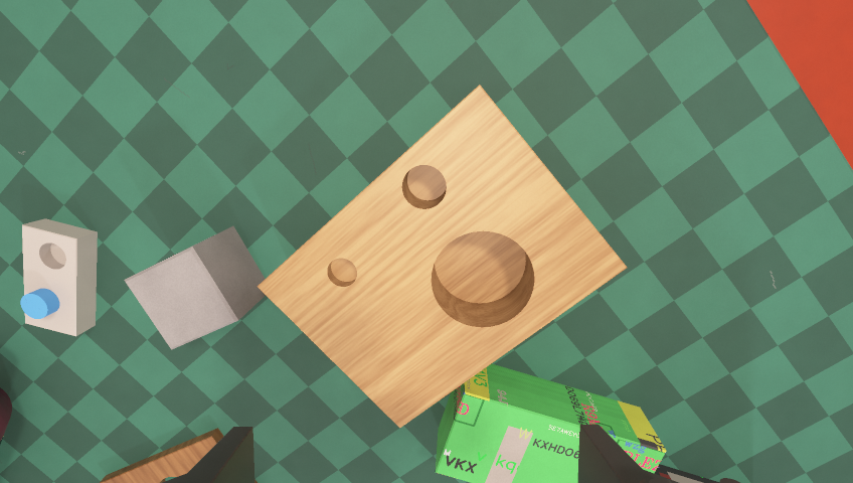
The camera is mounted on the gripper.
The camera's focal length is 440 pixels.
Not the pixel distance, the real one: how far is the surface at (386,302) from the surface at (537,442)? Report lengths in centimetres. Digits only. 11.3
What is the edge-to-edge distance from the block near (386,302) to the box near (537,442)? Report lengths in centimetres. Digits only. 0.6
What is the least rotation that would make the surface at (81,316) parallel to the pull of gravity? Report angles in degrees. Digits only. 0
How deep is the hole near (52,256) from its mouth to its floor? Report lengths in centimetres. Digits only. 0.7
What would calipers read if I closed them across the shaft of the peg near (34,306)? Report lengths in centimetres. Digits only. 1.6
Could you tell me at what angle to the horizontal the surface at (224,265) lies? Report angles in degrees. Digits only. 90
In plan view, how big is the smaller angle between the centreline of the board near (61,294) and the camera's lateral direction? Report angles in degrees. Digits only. 76
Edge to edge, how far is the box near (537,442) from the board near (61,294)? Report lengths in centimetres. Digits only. 22.8
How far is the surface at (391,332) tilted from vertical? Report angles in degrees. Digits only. 90
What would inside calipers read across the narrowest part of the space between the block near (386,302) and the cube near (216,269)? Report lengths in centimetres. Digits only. 1.8
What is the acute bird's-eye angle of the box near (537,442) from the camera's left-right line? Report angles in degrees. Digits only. 16
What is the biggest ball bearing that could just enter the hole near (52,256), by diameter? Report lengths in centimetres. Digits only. 1.6
